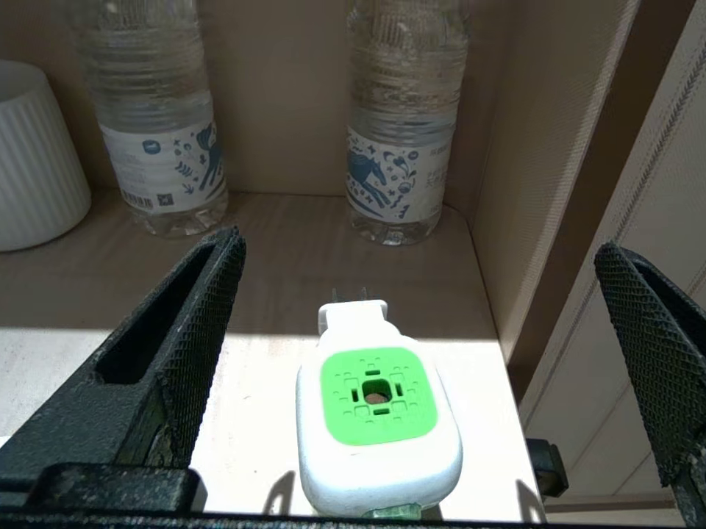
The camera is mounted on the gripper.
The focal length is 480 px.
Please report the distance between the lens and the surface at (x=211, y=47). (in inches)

Around 14 inches.

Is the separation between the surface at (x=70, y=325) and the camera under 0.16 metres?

no

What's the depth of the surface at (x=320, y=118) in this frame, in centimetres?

It's roughly 39 centimetres from the lens.

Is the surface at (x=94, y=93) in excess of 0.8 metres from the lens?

no

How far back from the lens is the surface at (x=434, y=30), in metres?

About 0.29 metres.

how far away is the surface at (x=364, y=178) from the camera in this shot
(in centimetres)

Its depth is about 35 centimetres.

